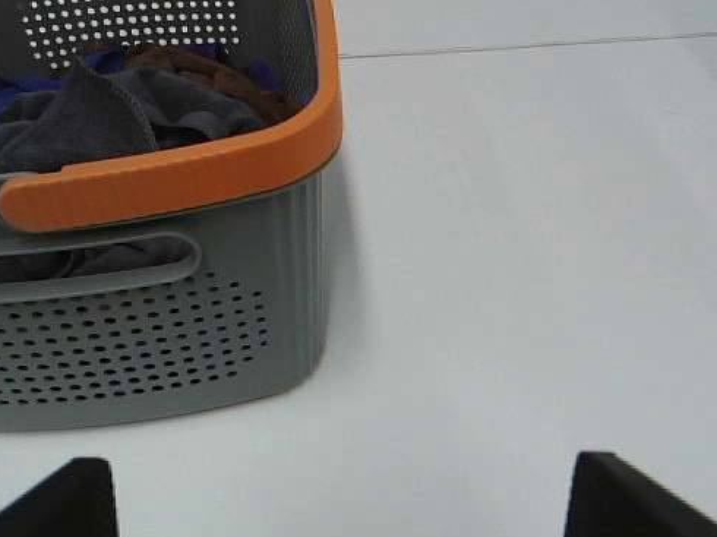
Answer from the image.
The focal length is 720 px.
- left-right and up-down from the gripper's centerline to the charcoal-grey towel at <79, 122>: 6 inches left and 1 inch up
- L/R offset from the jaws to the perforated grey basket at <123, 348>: 4 inches left
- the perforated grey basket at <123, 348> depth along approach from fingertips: 9 inches
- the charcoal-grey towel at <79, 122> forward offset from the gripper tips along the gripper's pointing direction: 14 inches
